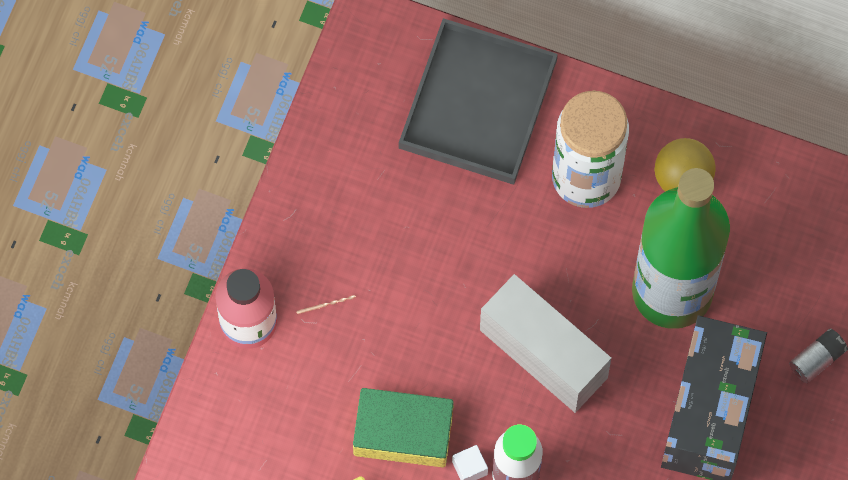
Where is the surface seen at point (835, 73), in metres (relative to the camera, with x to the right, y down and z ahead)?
(0.399, -0.161, 3.571)

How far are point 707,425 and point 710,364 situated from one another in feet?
0.188

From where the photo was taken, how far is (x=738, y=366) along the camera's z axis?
3330 millimetres

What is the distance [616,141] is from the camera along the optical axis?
331.7cm

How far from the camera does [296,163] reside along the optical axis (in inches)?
136.70

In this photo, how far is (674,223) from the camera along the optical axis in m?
3.211

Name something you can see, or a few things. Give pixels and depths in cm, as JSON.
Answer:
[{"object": "battery", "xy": [818, 356], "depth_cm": 338.8}, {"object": "bottle", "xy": [681, 252], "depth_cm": 323.2}]

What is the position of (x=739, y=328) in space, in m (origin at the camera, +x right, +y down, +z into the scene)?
(0.286, 0.080, 3.341)

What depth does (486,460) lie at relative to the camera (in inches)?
133.20

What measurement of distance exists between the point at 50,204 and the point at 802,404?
4.080ft

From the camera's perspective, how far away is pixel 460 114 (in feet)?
11.433

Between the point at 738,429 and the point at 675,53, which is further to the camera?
the point at 675,53

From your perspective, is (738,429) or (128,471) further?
(128,471)

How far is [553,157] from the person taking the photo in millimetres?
3475

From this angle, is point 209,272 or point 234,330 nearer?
point 234,330

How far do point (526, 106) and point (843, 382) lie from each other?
0.397 m

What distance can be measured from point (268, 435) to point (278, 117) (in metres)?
1.040

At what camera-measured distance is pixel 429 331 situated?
3421mm
